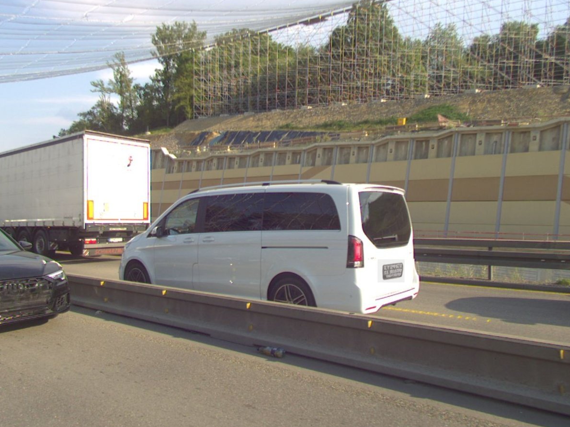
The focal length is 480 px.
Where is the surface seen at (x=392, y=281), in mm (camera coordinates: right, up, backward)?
(1167, -729, -5417)

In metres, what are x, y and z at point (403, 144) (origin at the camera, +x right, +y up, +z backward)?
(13.98, 7.96, -58.84)

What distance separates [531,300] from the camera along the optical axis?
27.9ft

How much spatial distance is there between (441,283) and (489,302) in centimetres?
216

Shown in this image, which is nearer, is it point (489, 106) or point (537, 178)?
point (537, 178)

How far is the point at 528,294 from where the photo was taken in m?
9.32

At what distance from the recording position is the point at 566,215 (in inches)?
1873

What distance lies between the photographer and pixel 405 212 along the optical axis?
18.9 feet

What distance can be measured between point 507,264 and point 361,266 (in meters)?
6.02

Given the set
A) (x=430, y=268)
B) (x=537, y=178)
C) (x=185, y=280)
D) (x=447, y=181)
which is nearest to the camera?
(x=430, y=268)

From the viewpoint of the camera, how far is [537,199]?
49.2 meters

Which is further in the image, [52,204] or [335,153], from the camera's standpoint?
[335,153]

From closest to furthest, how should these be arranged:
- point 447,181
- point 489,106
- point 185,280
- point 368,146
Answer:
point 185,280 → point 447,181 → point 368,146 → point 489,106

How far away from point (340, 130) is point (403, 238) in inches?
2905

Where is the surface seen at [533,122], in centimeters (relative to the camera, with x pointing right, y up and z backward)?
(2528, 913, -5196)

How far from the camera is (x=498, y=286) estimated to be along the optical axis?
1019 cm

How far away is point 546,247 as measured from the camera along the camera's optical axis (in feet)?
33.4

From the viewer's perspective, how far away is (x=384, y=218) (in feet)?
18.1

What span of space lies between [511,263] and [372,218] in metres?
6.05

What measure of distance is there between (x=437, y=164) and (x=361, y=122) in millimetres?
25276

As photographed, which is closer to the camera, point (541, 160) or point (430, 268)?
point (430, 268)

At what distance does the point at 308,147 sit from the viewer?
67.6 metres

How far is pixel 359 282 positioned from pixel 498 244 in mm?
6308
